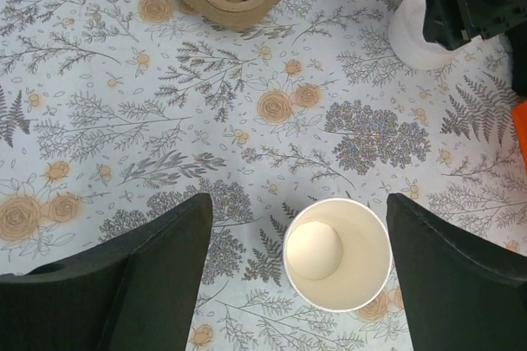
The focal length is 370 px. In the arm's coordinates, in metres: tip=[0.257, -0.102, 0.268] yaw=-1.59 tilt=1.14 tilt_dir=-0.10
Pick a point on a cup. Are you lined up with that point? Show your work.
Cup: at (336, 250)
Spot straight below the gripper: (262, 228)
Offset right in the picture ≈ 0.080 m
Offset up in the picture ≈ -0.022 m
Picture right, in the arm's axes = (cos(yaw), sin(yaw)) = (cos(-1.59), sin(-1.59)) = (-0.019, -1.000)
Picture up, in the arm's axes = (-sin(yaw), cos(yaw)) = (1.000, -0.019)
Move = offset right * picture right + offset up * picture up = 0.080 * (-0.019, -1.000) + (-0.022) * (1.000, -0.019) = (-0.024, -0.080) m
Goal = tip + move = (0.257, -0.102) + (-0.024, -0.080) = (0.233, -0.182) m
Length of the move = sqrt((-0.024)^2 + (-0.080)^2) = 0.084 m
Lined up (within 0.02 m)? 0.084 >= 0.02, so no
